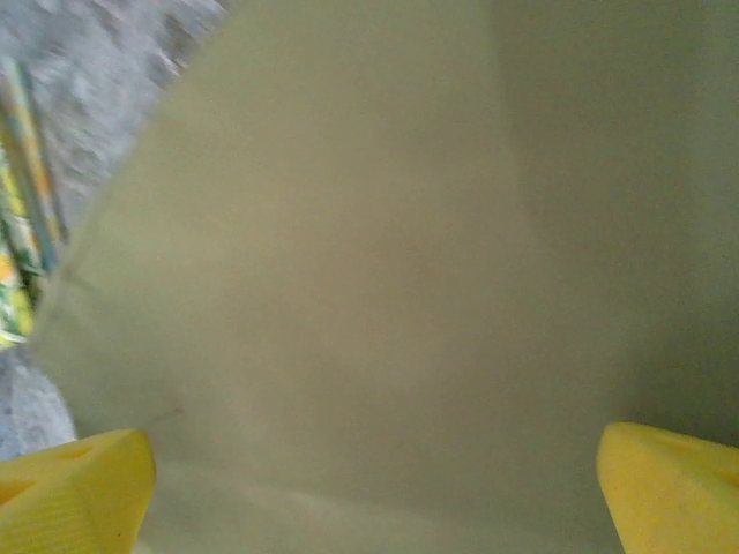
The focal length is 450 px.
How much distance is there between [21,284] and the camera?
313mm

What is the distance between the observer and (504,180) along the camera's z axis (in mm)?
121

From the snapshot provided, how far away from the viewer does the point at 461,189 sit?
0.129m

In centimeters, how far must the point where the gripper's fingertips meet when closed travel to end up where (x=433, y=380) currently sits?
5.5

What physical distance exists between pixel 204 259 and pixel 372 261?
98 mm

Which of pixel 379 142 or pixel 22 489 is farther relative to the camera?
pixel 379 142

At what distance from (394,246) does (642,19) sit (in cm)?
8.5

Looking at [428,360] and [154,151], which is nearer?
[428,360]

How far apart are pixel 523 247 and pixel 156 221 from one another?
186mm

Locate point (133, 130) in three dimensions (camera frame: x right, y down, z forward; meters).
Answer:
(-0.130, -0.080, 0.245)

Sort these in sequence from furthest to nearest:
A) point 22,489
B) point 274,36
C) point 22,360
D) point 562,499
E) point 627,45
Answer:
1. point 22,360
2. point 274,36
3. point 562,499
4. point 627,45
5. point 22,489

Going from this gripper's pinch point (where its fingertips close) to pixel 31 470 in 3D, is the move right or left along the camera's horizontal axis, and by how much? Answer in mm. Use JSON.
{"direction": "left", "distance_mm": 57}

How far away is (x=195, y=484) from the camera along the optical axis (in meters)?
0.253

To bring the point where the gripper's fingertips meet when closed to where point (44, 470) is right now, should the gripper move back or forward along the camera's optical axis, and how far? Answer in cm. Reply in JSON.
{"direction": "back", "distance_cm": 2.0}

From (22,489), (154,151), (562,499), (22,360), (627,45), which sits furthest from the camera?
(22,360)

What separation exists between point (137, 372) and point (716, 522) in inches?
11.39

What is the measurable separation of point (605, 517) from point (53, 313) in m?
0.355

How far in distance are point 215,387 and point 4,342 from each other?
9.02 inches

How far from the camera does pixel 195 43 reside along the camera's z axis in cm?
19.7

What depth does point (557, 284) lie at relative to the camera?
0.382 ft

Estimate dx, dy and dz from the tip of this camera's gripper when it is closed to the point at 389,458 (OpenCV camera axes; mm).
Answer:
(6, 30, 69)

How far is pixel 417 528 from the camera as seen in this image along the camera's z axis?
0.523ft

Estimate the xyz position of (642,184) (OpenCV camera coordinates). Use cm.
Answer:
(6.1, -2.1, 10.1)

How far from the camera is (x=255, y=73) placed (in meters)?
0.174

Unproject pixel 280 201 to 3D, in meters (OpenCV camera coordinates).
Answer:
(-0.036, -0.030, 0.176)

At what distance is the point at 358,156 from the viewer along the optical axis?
5.90 inches

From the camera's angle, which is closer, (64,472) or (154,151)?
(64,472)
